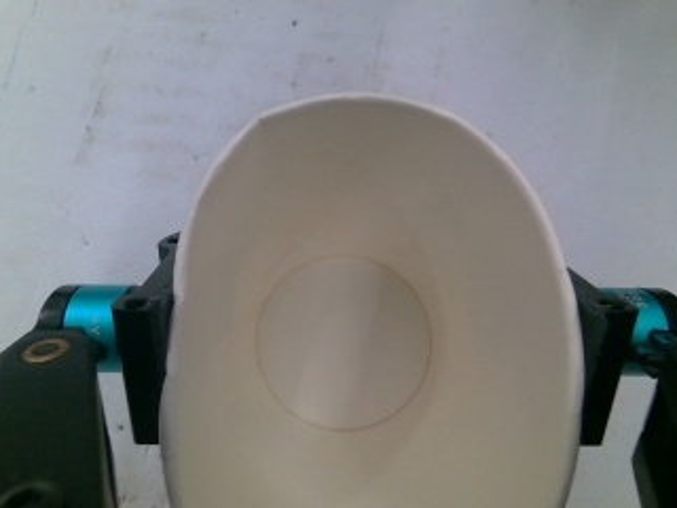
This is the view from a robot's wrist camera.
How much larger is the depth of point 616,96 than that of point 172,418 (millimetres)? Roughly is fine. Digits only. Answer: 99
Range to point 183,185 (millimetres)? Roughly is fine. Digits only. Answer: 157
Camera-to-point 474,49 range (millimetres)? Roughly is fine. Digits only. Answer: 173
